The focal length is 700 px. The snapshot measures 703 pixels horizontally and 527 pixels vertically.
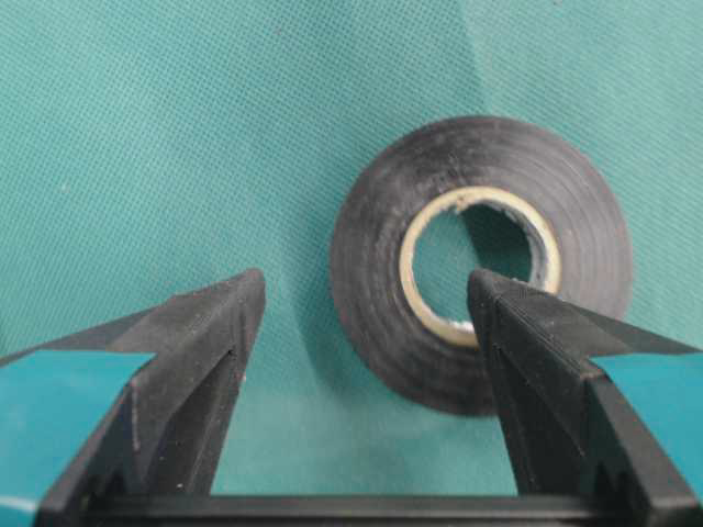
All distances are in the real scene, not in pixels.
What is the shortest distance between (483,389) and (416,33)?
9.4cm

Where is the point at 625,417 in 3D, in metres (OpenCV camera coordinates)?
(0.035, 0.020, 0.086)

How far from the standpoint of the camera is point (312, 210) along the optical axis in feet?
0.609

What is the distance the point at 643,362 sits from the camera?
9.5cm

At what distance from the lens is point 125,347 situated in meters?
0.111

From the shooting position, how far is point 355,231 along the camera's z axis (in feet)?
0.530

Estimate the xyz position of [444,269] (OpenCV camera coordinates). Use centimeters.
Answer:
(2.7, 0.3, 18.3)

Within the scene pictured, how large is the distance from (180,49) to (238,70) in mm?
17

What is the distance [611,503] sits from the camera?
81 millimetres

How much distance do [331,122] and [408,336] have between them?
6.3 centimetres

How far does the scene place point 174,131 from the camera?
0.189m

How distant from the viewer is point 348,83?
186mm

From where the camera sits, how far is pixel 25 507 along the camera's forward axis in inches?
3.42

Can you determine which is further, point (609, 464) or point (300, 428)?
point (300, 428)

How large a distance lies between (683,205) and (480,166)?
5.8 centimetres

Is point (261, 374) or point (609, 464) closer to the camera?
point (609, 464)

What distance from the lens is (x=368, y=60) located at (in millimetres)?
186

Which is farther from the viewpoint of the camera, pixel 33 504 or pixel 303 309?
pixel 303 309

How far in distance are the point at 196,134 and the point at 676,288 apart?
0.432 ft

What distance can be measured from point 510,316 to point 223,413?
6.3 centimetres

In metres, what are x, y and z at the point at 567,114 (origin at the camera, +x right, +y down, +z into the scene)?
(0.059, -0.037, 0.181)
